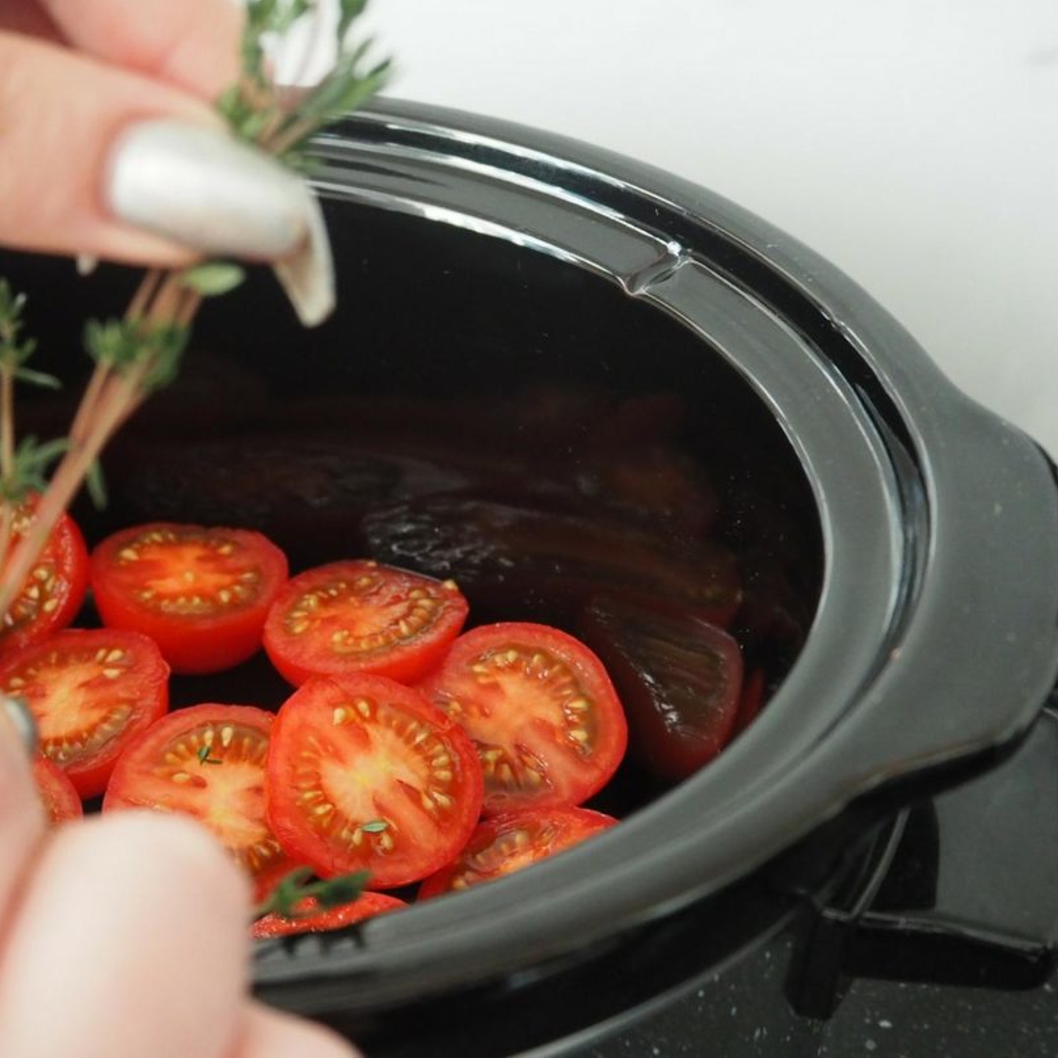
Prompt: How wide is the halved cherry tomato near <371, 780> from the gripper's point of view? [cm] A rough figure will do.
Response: Around 3 cm

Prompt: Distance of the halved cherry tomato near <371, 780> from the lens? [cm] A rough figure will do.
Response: Around 33 cm

